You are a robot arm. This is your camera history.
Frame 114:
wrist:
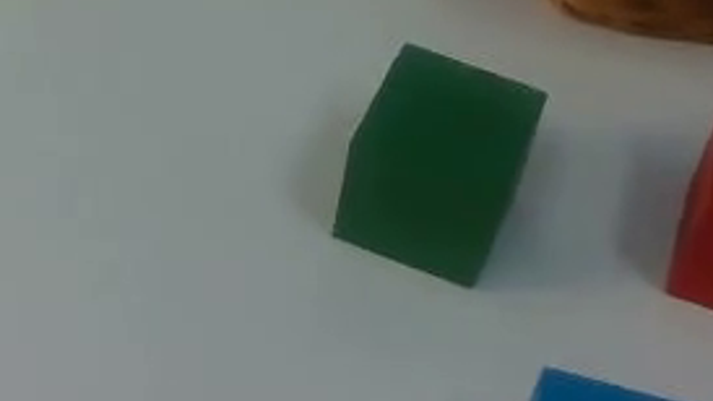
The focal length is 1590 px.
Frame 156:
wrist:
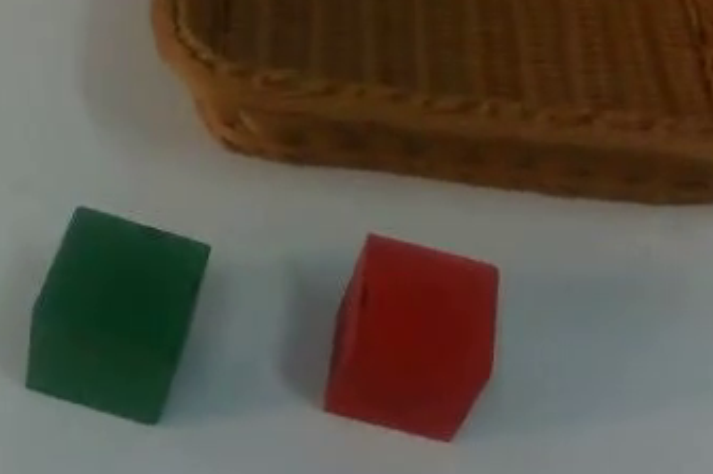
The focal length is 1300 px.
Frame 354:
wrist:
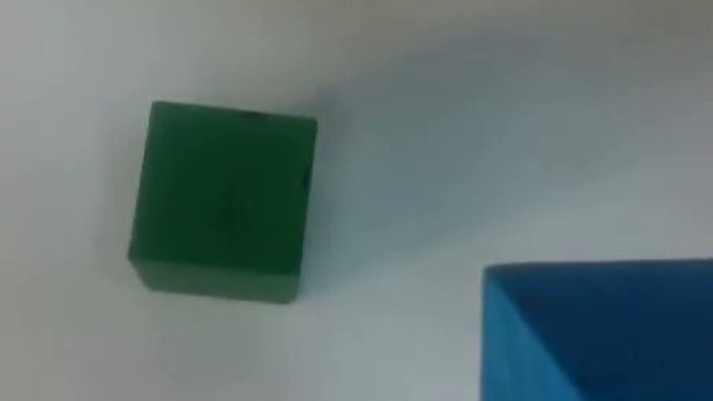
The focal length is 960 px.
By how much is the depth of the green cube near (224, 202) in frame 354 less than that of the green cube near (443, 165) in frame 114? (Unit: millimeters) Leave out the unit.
204
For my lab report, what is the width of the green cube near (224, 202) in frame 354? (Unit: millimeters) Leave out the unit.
49
